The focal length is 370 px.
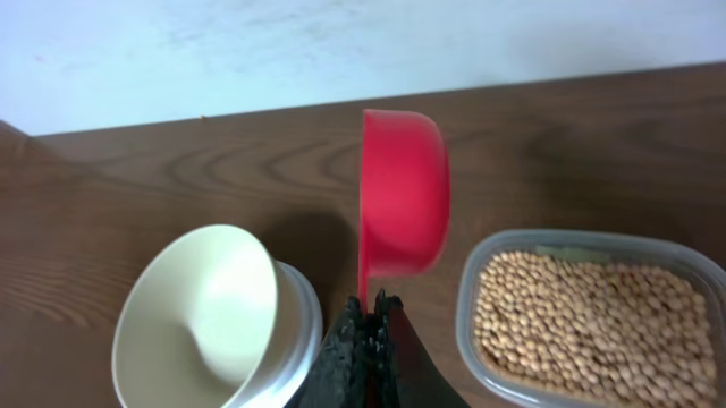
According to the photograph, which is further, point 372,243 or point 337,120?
point 337,120

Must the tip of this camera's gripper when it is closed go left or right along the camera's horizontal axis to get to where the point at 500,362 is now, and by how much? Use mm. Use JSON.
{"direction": "right", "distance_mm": 97}

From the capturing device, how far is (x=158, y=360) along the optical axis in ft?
1.112

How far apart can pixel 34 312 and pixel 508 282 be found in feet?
2.167

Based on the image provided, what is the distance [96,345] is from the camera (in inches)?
18.46

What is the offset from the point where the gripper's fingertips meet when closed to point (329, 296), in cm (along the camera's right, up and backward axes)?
(-3.1, -6.3, -28.9)

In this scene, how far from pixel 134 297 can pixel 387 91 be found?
36.6cm

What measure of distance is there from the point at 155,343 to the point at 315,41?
0.360 meters

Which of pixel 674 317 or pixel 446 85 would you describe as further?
pixel 446 85

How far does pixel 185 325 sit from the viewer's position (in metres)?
0.373

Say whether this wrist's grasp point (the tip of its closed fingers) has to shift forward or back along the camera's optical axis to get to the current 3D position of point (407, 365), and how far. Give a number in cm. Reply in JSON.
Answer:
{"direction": "back", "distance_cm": 3.1}

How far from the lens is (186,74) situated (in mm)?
520

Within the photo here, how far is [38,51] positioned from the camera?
0.546m

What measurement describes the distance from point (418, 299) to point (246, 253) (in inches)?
6.60

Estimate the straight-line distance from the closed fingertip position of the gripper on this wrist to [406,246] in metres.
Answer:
0.026

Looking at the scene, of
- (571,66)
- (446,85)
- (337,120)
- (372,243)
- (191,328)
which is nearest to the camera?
(372,243)

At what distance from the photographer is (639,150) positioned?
1.117 feet

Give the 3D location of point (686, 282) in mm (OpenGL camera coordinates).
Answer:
(212, -52, -237)

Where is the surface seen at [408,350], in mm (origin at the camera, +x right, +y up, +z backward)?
(9, -28, -68)

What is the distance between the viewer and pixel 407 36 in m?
0.401

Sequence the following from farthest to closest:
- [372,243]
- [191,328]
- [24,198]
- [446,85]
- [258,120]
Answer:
1. [24,198]
2. [258,120]
3. [446,85]
4. [191,328]
5. [372,243]

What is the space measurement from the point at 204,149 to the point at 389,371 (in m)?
0.580

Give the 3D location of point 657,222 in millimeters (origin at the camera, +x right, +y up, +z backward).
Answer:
(251, -17, -307)

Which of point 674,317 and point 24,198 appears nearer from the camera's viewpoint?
point 674,317

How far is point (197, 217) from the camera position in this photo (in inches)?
20.12

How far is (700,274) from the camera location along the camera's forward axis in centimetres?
23.0

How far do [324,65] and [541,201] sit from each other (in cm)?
29.4
